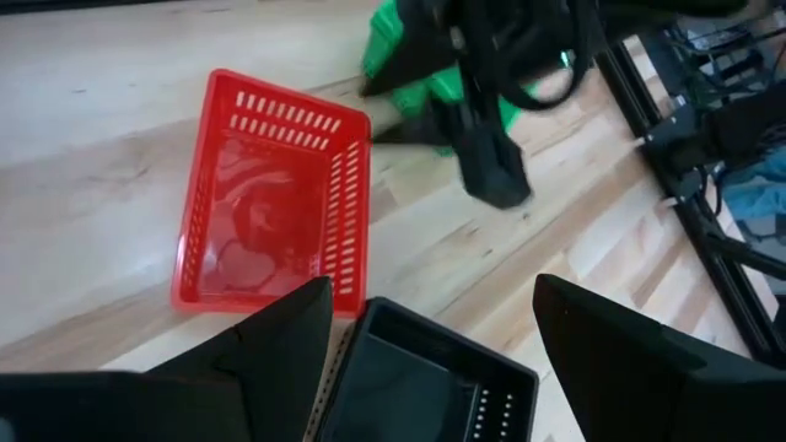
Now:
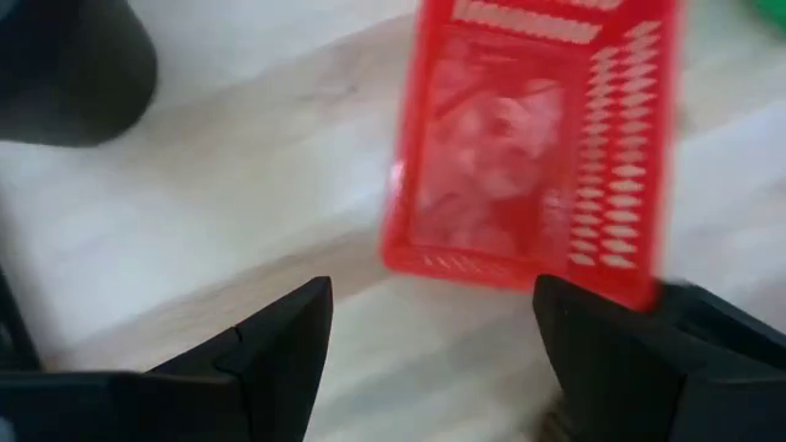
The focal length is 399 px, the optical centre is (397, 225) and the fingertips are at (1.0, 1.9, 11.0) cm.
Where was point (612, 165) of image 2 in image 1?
[344, 230]
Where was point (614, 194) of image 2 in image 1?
[346, 249]
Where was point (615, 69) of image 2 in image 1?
[339, 167]
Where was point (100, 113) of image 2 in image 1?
out of view
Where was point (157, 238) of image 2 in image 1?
out of view
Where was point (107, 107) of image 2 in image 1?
out of view
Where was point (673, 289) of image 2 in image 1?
[370, 301]
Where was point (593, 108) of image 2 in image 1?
[332, 192]
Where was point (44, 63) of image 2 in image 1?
out of view
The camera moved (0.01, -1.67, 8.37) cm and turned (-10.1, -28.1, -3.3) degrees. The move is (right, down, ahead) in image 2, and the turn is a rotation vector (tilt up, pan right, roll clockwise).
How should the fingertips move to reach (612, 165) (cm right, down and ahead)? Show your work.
In image 1: (344, 230)
Lens distortion: small
Corrected for the turn = (344, 230) rotated by (10.1, 28.1, 3.3) degrees = (550, 159)
Parallax in x = 550 - 612 = -62 px
Pixels from centre = 550 - 397 = 153 px
Depth = (focal length * move right - pixels from centre * move ahead) / parallax = (399 * 0.01 - 153 * 8.37) / (-62) = (3.99 - 1280.61) / (-62) = -1276.62 / (-62) = 20.6 cm
Right of the camera = (x - centre x) * depth / focal length = (612 - 397) * 20.6 / 399 = 11.1 cm
Down from the camera = (y - centre y) * depth / focal length = (165 - 225) * 20.6 / 399 = -3.1 cm
From the fingertips = (right, down, depth) - fingertips = (11.1, -3.1, 20.6) - (1.0, 1.9, 11.0) = (10.1, -5.0, 9.6) cm
If I closed now, would that point be between the fingertips? no
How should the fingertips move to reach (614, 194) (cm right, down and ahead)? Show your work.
In image 1: (346, 249)
Lens distortion: small
Corrected for the turn = (346, 249) rotated by (10.1, 28.1, 3.3) degrees = (550, 179)
Parallax in x = 550 - 614 = -64 px
Pixels from centre = 550 - 397 = 153 px
Depth = (focal length * move right - pixels from centre * move ahead) / parallax = (399 * 0.01 - 153 * 8.37) / (-64) = (3.99 - 1280.61) / (-64) = -1276.62 / (-64) = 19.9 cm
Right of the camera = (x - centre x) * depth / focal length = (614 - 397) * 19.9 / 399 = 10.8 cm
Down from the camera = (y - centre y) * depth / focal length = (194 - 225) * 19.9 / 399 = -1.5 cm
From the fingertips = (right, down, depth) - fingertips = (10.8, -1.5, 19.9) - (1.0, 1.9, 11.0) = (9.8, -3.4, 8.9) cm
If I closed now, would that point be between the fingertips? no
